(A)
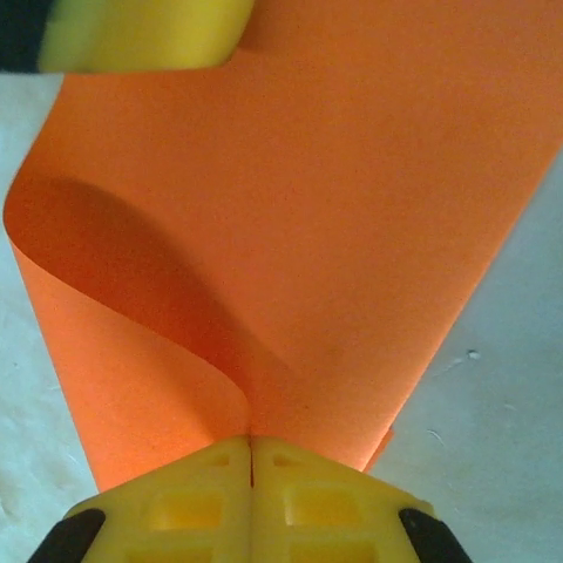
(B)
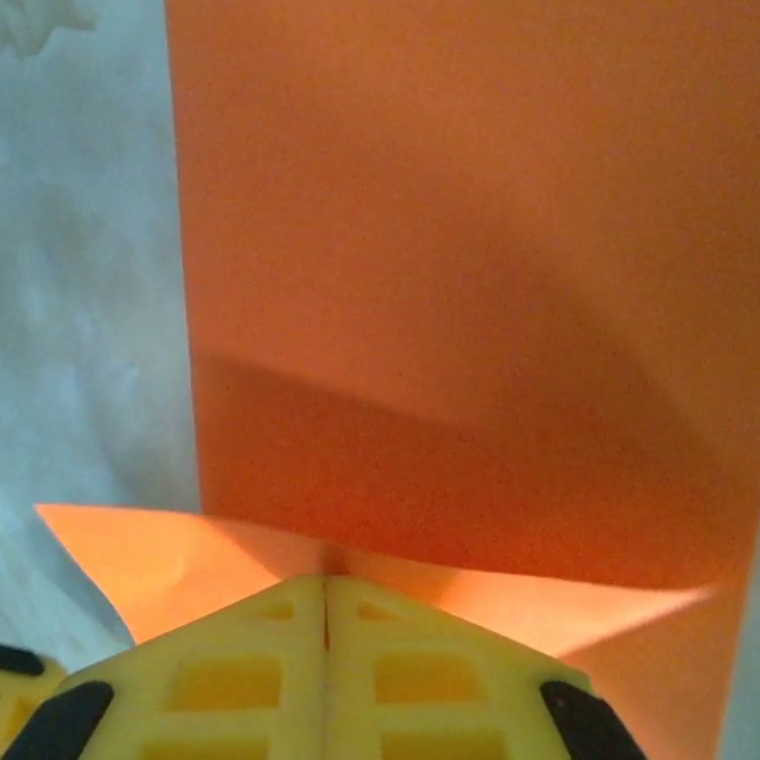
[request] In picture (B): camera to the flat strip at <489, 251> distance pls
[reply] 88 mm
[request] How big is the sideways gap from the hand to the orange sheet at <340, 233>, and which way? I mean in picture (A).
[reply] 17 mm to the right
